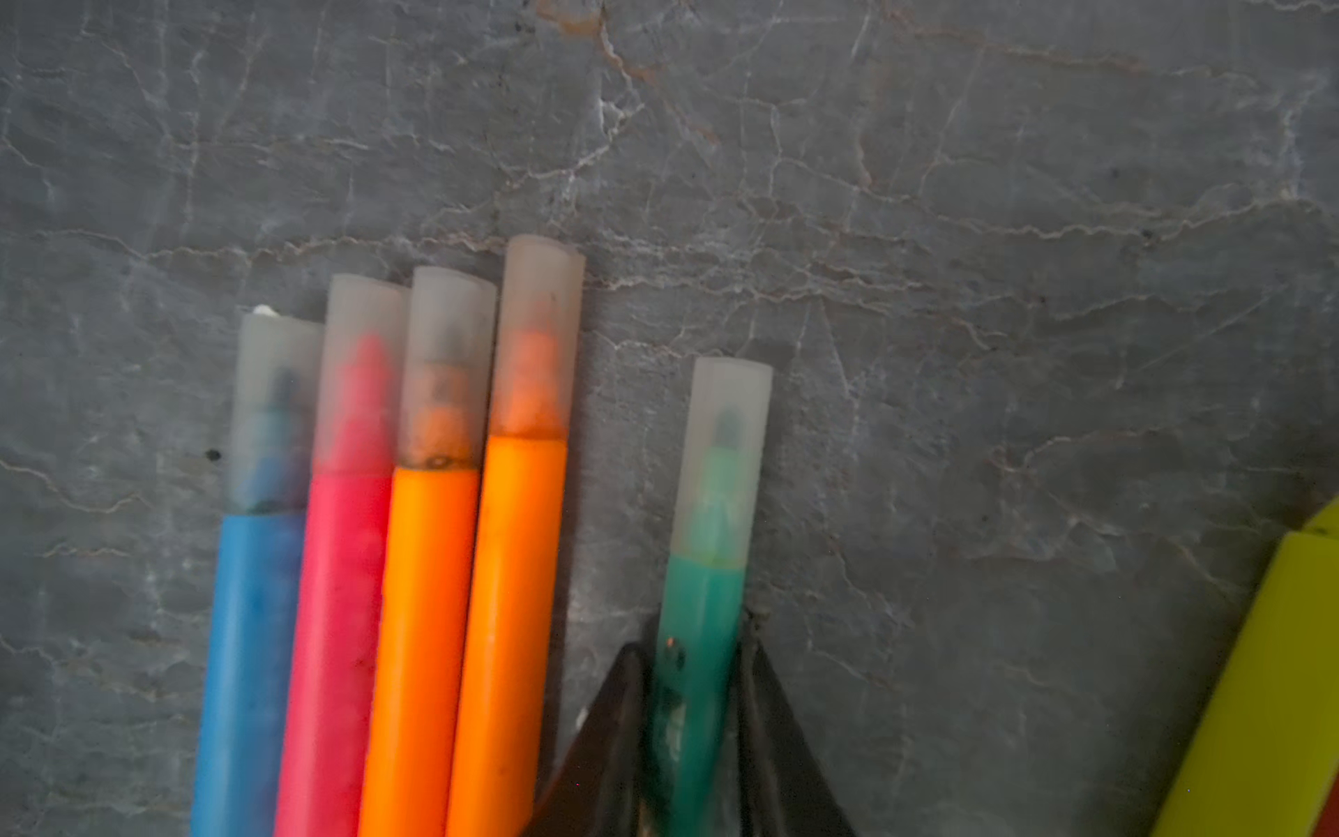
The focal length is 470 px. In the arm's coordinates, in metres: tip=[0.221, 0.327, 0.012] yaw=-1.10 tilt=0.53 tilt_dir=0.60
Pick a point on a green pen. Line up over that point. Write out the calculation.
Green pen: pixel (706, 600)
Going straight down, the gripper lands at: (681, 672)
Error right in the picture ≈ 0.005 m
Error up in the picture ≈ 0.017 m
Picture right, in the arm's axes = (cos(yaw), sin(yaw)) = (cos(-1.10), sin(-1.10)) = (0.454, -0.891)
Picture up, in the arm's axes = (-sin(yaw), cos(yaw)) = (0.891, 0.454)
Move = error right · picture right + error up · picture up = 0.005 · (0.454, -0.891) + 0.017 · (0.891, 0.454) = (0.017, 0.003) m
New position = tip + move = (0.221, 0.327) + (0.017, 0.003) = (0.238, 0.330) m
Length of the move = √(0.017² + 0.003²) = 0.017 m
Lined up before moving (within 0.02 m)? 0.017 < 0.02, so yes
